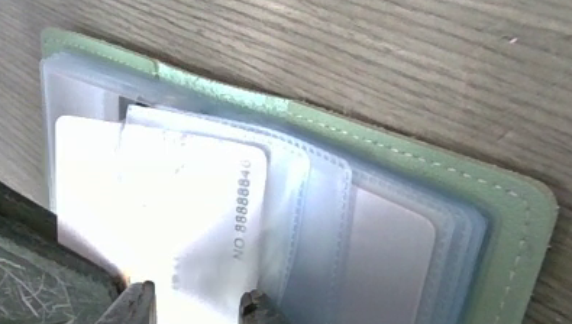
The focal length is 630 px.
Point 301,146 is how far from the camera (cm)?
Close to 13.7 cm.
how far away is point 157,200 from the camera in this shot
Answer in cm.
15.5 cm.
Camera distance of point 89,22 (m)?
Approximately 0.189 m.
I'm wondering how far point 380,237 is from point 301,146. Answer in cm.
approx 2.6 cm
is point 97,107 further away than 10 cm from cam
yep
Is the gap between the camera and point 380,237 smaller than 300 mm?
yep
